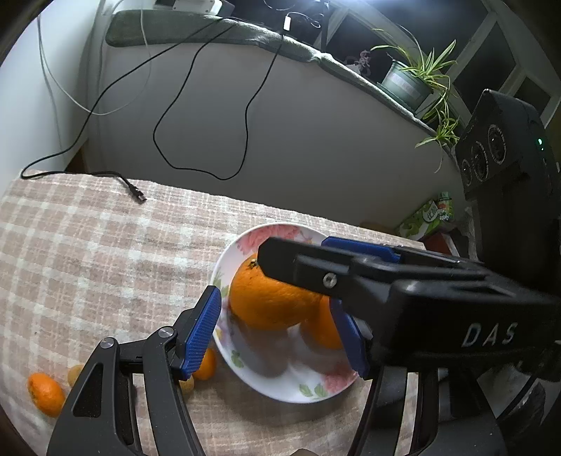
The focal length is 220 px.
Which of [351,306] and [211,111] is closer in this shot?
[351,306]

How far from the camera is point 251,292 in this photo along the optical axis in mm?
146

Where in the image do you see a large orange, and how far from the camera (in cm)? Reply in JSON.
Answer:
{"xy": [270, 302], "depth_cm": 14.2}

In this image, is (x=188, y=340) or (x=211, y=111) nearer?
(x=188, y=340)

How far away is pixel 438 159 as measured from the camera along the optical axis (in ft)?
1.830

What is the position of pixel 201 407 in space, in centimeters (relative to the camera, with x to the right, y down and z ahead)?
(-6.1, 14.3, 12.5)

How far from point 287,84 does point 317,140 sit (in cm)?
17.0

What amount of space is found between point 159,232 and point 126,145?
1.270ft

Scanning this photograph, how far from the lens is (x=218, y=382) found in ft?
0.476

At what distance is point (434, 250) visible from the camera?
28.78 inches

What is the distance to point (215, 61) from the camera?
297 mm

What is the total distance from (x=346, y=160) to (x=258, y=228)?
1.476 ft

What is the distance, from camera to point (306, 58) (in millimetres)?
312

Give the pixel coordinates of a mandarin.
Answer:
[46,393]

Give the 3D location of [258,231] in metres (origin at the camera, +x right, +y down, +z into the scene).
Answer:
(-0.018, -0.002, 0.210)

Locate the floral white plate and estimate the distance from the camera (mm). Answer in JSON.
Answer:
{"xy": [281, 386], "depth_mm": 140}

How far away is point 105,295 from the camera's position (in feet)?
0.457

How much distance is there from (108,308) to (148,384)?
0.139 metres

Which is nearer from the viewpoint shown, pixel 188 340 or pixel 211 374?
pixel 188 340

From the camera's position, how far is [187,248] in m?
0.203
